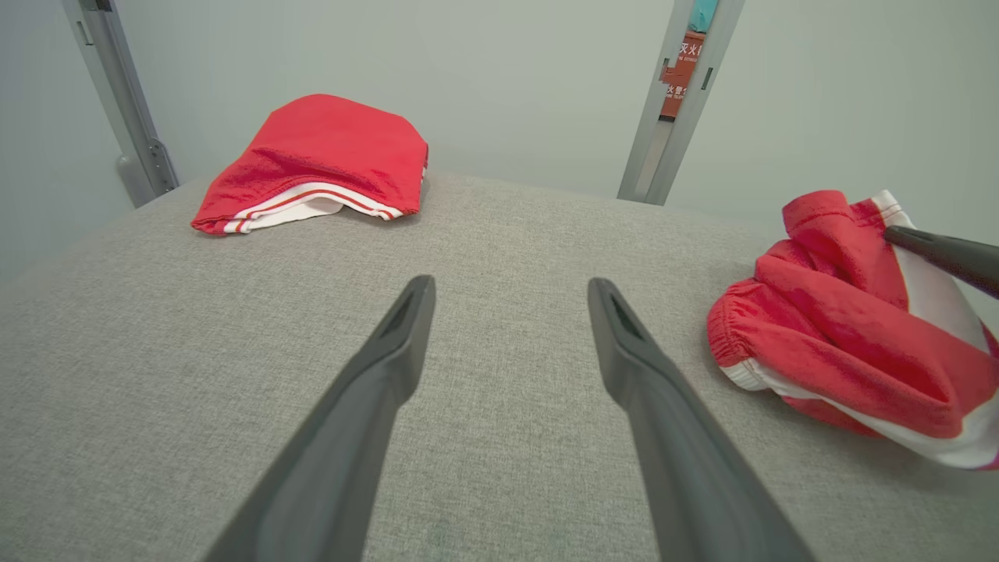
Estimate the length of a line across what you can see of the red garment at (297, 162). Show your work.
Physical size ≈ 17.5 cm
Edges: (226, 169), (427, 150)
Size in the image = sqrt((427 - 226)^2 + (169 - 150)^2) = 202 px
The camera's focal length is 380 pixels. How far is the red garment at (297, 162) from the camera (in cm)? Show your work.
Depth = focal length * physical size / size in the image = 380 * 17.5 / 202 = 32.9 cm
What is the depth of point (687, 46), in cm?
60.8
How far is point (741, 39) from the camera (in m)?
0.589
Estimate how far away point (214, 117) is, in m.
0.740
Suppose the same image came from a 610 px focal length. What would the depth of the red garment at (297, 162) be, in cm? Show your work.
Depth = focal length * physical size / size in the image = 610 * 17.5 / 202 = 52.8 cm
